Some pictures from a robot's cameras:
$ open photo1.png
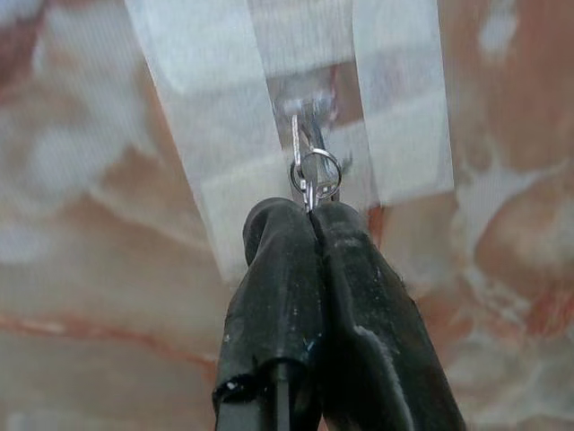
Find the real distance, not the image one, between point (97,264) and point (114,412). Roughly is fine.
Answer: 0.07 meters
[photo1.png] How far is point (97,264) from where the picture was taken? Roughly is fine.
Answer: 0.12 meters
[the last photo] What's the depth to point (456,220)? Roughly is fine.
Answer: 0.15 meters
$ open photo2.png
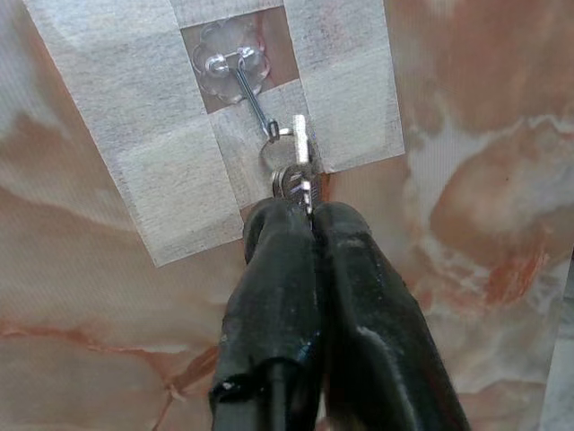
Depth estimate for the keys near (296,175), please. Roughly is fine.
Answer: 0.12 meters
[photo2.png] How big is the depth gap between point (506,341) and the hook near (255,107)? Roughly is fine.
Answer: 0.09 meters
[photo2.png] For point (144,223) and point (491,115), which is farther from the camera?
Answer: point (491,115)
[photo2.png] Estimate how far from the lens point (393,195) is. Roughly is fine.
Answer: 0.14 meters
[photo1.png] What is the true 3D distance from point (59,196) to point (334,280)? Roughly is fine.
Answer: 0.09 meters
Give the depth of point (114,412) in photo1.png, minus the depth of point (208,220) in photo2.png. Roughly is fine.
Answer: 0.02 meters
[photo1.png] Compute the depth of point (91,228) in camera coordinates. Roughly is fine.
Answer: 0.12 meters
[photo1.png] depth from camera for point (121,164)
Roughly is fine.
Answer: 0.11 meters
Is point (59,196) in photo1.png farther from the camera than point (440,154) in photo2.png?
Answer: no
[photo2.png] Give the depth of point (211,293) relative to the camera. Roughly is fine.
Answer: 0.13 meters
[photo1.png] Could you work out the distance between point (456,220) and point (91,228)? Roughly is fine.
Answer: 0.14 meters
